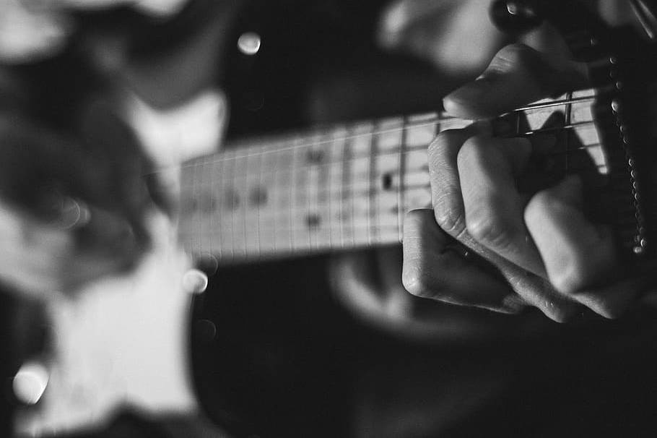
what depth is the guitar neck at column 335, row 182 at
46.1 centimetres or so.

